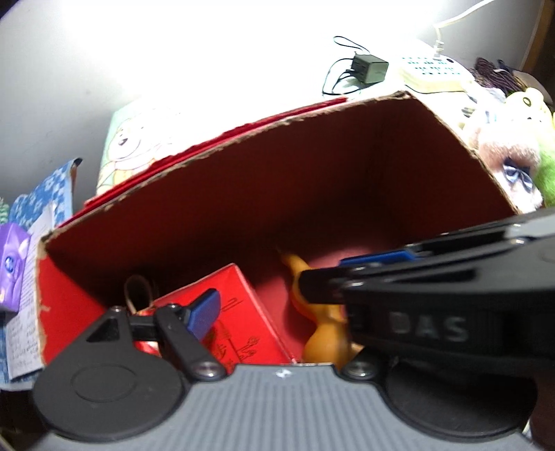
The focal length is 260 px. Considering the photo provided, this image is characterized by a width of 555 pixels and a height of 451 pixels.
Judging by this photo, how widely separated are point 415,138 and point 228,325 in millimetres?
196

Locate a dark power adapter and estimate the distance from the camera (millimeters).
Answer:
(369, 68), 332 millimeters

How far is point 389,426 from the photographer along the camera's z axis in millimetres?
38

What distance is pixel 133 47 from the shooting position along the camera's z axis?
1.092 ft

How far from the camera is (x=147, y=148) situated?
0.339 metres

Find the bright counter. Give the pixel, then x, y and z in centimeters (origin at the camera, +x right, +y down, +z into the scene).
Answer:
(242, 62), at (-8.8, -34.1, 44.0)

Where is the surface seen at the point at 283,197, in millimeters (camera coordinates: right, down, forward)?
(-2, -26, 203)

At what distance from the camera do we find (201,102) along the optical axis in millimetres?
380

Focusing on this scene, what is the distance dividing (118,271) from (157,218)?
0.071 metres

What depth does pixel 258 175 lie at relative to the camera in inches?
6.72

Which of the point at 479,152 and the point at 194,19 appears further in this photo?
the point at 194,19

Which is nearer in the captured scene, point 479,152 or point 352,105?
point 352,105

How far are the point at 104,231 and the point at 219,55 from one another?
46.3 cm

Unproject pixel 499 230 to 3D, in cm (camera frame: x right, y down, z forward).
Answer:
(9.5, 0.0, 8.5)

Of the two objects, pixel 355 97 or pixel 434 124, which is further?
pixel 355 97

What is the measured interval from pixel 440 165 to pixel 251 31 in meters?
0.474

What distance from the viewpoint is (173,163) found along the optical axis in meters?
0.137

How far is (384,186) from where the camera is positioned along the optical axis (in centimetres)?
24.5

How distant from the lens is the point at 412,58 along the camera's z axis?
0.369m
